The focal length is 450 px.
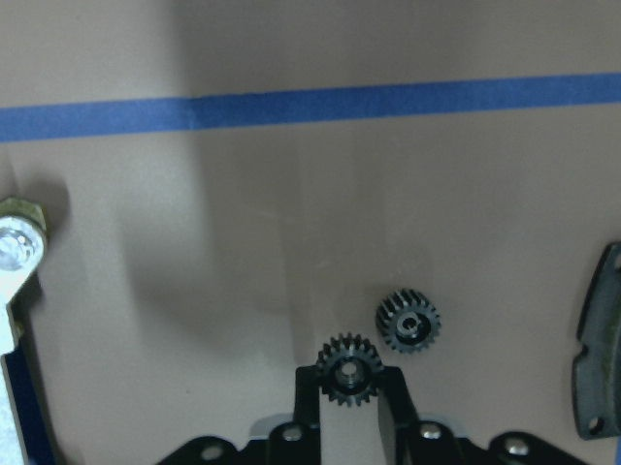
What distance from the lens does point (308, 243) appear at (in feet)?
0.501

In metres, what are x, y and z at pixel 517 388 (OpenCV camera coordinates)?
(0.083, 0.063, 0.183)

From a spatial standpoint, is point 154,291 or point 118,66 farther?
point 154,291

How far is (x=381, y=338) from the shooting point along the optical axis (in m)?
0.167

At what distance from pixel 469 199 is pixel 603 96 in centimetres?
5.7

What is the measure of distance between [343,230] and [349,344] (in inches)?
1.52

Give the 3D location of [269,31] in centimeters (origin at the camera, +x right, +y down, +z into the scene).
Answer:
(-1.3, -6.0, 13.2)

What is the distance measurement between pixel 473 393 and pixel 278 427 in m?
0.098

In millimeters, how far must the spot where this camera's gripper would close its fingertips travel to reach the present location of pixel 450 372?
44

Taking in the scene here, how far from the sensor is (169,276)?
0.150 metres

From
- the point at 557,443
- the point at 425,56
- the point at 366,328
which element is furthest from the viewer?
the point at 557,443

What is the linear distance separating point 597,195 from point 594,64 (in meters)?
0.046

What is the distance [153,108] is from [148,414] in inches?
4.23

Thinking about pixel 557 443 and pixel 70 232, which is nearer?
pixel 70 232

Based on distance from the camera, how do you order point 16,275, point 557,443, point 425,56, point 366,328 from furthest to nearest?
point 557,443
point 366,328
point 425,56
point 16,275

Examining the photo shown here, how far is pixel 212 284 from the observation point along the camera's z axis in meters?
0.152

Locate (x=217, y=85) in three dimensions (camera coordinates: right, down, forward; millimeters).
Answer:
(-29, -45, 135)

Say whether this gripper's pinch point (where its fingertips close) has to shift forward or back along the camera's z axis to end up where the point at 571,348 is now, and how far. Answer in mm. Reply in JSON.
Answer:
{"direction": "forward", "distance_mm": 20}

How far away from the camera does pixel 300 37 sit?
13.4cm

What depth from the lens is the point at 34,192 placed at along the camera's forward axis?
136 mm

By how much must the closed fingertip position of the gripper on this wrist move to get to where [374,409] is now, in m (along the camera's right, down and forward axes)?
(0.011, 0.011, 0.016)

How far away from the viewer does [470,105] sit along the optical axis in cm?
14.7

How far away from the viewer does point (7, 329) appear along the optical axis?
4.86 inches

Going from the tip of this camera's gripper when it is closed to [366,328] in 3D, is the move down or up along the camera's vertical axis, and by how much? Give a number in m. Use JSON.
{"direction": "up", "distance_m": 0.023}

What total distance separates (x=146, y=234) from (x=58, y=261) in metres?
0.029

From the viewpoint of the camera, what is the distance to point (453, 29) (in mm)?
139

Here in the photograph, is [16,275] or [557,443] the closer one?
[16,275]
